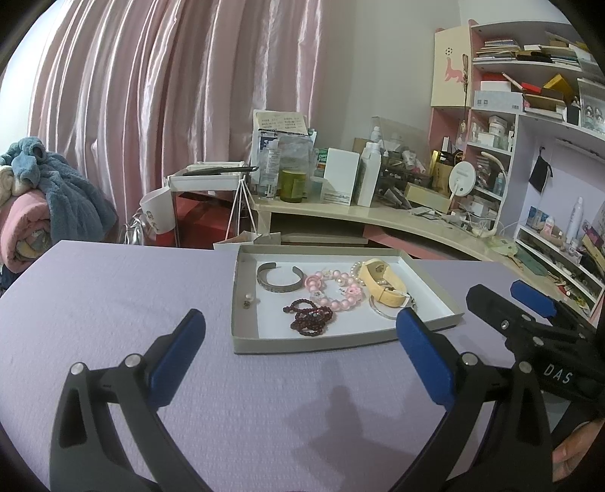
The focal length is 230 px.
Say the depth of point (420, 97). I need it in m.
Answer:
0.954 metres
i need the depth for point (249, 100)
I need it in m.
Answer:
0.838 metres
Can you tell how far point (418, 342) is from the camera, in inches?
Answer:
3.1 inches
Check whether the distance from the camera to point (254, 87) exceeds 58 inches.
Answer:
no
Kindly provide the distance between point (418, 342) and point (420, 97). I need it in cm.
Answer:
136.8 centimetres
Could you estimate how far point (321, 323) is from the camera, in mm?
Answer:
253 millimetres
